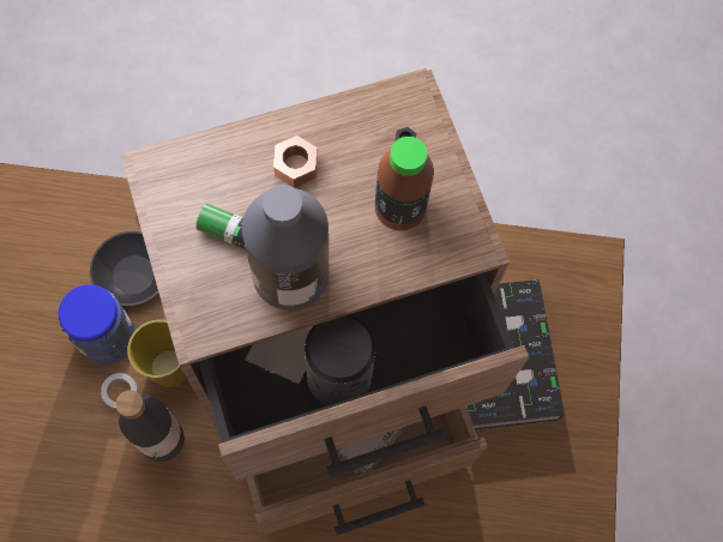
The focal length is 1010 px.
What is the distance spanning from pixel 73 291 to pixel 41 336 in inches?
5.87

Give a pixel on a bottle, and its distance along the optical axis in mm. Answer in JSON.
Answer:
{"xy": [287, 247], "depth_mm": 783}

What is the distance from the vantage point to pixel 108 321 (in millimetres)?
1274

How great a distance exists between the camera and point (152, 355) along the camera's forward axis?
4.508 ft

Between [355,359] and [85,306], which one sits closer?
[355,359]

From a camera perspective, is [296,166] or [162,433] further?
[162,433]

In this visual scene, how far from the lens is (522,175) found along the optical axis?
2311mm

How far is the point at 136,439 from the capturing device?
120.6cm

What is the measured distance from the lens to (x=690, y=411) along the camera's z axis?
84.15 inches

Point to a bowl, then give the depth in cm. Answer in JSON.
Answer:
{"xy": [125, 269], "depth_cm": 142.9}

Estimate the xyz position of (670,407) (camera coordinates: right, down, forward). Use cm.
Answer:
(65.6, 28.8, 214.0)

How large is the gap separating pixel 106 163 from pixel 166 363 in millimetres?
1032

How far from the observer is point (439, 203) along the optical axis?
3.080 feet

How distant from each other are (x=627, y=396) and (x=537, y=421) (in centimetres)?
83.9

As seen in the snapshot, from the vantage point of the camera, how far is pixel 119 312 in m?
1.297

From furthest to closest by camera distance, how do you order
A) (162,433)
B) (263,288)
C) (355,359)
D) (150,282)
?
(150,282)
(162,433)
(355,359)
(263,288)

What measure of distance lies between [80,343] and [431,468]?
469 mm

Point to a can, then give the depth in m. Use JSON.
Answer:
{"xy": [339, 359], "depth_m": 0.925}

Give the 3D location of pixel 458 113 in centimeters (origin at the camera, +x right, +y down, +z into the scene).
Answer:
(22.8, -37.0, 236.1)

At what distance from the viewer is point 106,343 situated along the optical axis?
4.255ft
